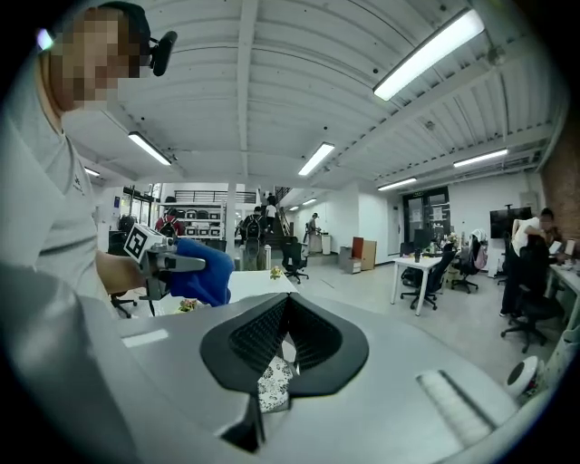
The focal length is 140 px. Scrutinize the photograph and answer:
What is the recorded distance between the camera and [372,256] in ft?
12.603

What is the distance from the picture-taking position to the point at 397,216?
14.803 feet

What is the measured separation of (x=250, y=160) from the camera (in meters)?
3.086

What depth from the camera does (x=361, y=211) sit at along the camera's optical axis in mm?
3937

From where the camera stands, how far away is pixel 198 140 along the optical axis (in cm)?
210.1

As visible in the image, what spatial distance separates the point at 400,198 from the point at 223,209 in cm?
626.1

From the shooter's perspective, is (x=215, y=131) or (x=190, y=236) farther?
(x=190, y=236)

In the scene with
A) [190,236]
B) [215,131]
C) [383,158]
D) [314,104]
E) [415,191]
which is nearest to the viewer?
[314,104]

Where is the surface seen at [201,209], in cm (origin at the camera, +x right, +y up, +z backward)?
(-244.3, 46.5, -339.0)

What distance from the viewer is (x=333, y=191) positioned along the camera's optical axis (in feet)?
16.898

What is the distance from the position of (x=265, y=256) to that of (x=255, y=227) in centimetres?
80.7

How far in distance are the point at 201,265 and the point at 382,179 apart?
4998mm

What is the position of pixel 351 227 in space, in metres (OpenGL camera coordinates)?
(1.947, -0.038, -4.226)

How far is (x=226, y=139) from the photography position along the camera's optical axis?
2178 mm

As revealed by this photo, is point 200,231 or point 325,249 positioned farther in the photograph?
point 325,249

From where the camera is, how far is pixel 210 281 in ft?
0.772

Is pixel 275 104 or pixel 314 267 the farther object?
pixel 314 267

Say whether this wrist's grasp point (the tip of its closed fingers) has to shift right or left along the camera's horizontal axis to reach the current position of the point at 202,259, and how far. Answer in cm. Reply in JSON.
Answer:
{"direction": "left", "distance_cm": 16.4}

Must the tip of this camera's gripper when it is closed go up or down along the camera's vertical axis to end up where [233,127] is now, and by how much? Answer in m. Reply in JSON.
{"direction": "up", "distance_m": 1.691}

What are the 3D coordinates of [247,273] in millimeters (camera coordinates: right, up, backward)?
(-460, -501, -1405)

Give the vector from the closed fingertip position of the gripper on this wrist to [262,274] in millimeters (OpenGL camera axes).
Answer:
(-291, -447, -1286)

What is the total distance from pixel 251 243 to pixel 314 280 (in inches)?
67.81

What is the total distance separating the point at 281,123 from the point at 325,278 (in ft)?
11.094

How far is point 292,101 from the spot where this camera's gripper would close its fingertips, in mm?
2150

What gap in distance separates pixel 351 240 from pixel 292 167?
2.876 m

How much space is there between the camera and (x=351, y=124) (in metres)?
1.790

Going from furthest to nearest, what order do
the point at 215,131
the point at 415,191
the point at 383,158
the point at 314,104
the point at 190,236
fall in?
the point at 415,191, the point at 190,236, the point at 383,158, the point at 215,131, the point at 314,104
